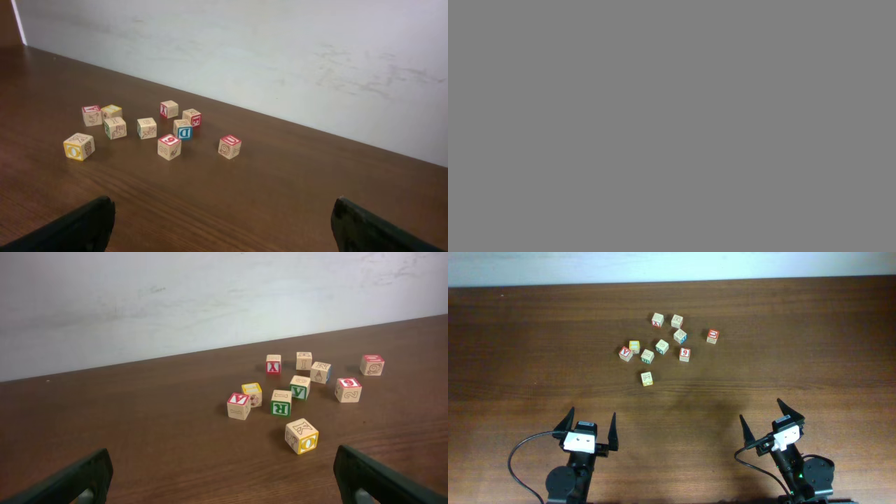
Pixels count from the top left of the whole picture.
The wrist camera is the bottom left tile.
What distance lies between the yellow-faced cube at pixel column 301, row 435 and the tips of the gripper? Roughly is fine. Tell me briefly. That's about 0.22 m.
